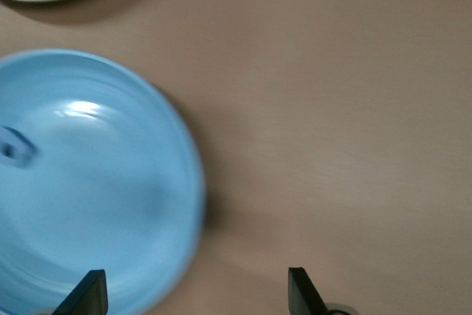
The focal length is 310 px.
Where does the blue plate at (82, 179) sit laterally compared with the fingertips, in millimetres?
left 92 millimetres
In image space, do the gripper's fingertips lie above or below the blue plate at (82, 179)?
below
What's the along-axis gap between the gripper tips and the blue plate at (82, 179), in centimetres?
7.7 centimetres
